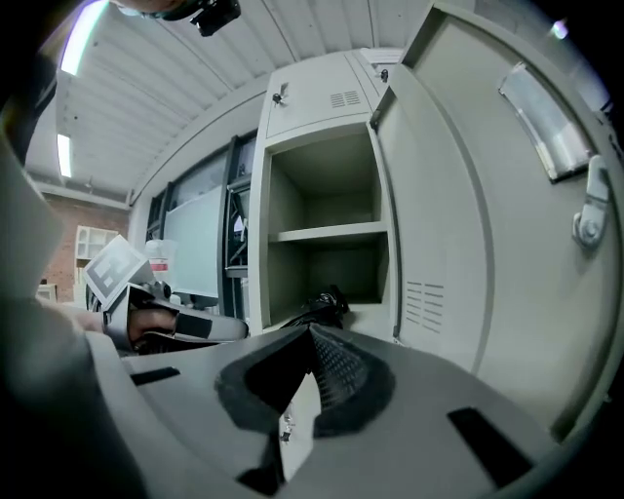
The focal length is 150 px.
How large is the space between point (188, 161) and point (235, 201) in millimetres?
1399

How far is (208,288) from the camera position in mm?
1305

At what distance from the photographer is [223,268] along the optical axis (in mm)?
1187

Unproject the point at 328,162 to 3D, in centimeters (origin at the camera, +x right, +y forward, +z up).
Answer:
(4.4, 37.9, 24.7)

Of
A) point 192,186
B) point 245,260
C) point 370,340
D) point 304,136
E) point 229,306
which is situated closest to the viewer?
point 370,340

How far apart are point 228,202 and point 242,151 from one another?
2.392 ft

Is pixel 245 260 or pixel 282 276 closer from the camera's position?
pixel 282 276

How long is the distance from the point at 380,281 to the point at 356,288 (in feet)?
0.58

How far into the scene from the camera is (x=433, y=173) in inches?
5.17

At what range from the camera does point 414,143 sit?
0.15 meters

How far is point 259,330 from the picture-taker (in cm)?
26.5

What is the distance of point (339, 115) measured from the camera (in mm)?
257

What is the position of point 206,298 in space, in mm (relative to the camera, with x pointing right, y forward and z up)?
(-1125, 1323, -523)

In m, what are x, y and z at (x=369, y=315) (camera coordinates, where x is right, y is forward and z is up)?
(0.146, 0.348, -0.170)

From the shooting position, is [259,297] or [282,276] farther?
[282,276]

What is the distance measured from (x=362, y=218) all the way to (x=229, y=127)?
6.198 ft

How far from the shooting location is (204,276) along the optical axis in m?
1.34

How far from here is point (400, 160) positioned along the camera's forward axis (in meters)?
0.19

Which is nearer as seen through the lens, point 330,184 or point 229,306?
point 330,184

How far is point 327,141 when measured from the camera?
0.30 meters

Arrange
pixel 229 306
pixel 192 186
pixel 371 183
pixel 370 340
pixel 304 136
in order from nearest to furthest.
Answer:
pixel 370 340 < pixel 304 136 < pixel 371 183 < pixel 229 306 < pixel 192 186

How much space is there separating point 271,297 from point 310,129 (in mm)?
394

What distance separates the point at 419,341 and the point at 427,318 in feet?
0.12
